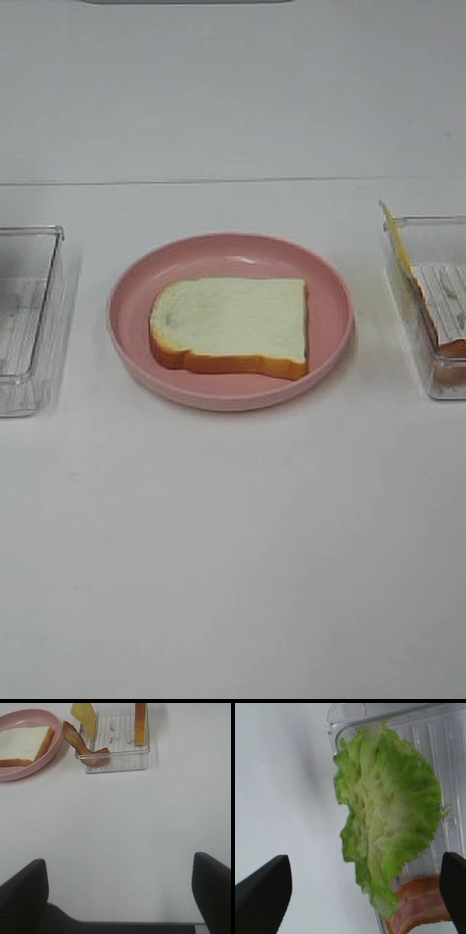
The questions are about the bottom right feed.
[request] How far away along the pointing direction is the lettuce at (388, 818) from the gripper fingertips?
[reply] The lettuce at (388, 818) is 52 millimeters ahead.
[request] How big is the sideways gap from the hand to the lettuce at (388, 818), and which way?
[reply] That's 17 millimeters right.
